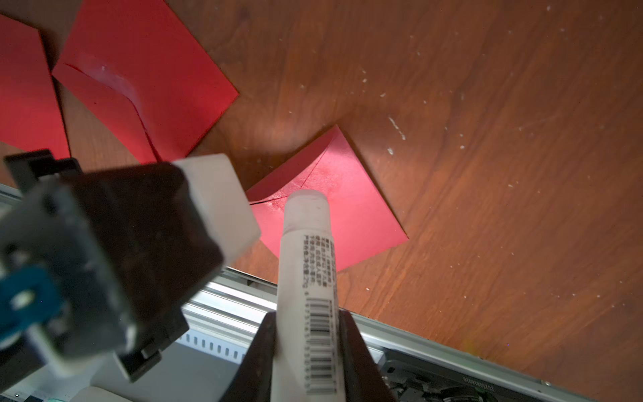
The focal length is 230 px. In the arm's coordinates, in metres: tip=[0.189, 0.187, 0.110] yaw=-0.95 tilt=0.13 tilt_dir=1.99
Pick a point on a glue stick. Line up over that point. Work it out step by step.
Glue stick: pixel (308, 243)
Going straight down, the gripper lands at: (327, 208)
Error right in the picture ~ -0.003 m
Error up in the picture ~ 0.030 m (measured parallel to the ground, though from here the point appears below the landing spot)
Picture right, in the arm's axes = (cos(yaw), sin(yaw)) = (cos(-0.95), sin(-0.95)) = (0.582, -0.813)
Picture up, in the arm's axes = (-sin(yaw), cos(yaw)) = (0.813, 0.582)
Move = error right * picture right + error up * picture up = -0.003 * (0.582, -0.813) + 0.030 * (0.813, 0.582) = (0.023, 0.020) m
Target = tip + move = (0.189, 0.187) + (0.023, 0.020) = (0.212, 0.207) m
Length of the move = sqrt(0.023**2 + 0.020**2) = 0.030 m
Already lined up (within 0.02 m)? 0.030 >= 0.02, so no
